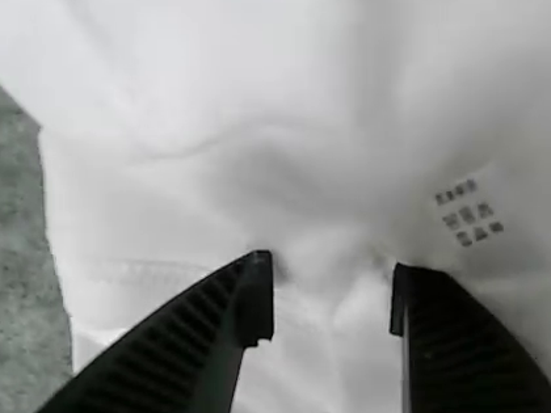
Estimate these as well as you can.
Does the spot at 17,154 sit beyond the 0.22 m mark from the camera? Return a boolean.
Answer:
false
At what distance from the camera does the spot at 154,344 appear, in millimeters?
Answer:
Close to 99 mm.
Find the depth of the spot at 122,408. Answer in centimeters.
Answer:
Close to 8.6 cm.
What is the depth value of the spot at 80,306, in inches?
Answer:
I'd say 5.3 in.
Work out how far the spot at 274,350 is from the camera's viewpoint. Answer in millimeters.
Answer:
135 mm, roughly.
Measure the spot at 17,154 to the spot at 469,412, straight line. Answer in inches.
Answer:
3.6 in or so.
